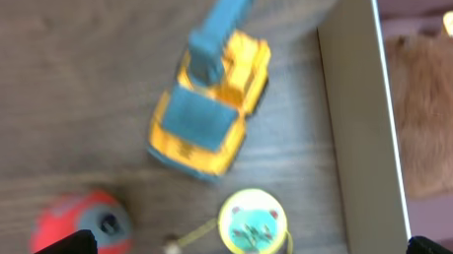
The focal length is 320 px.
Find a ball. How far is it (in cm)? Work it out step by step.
Pixel: (92, 212)
Edges: (44, 210), (128, 248)
Size in the image = √((128 − 44)² + (248 − 210)²) = 92 px
Physical size ≈ 5.6 cm
Depth = focal length × physical size ÷ size in the image = 320 × 5.6 ÷ 92 = 19.5 cm
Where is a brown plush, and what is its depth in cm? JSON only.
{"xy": [441, 93], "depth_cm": 18.4}
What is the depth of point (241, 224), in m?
0.239
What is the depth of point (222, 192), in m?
0.249
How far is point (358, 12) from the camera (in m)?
0.185
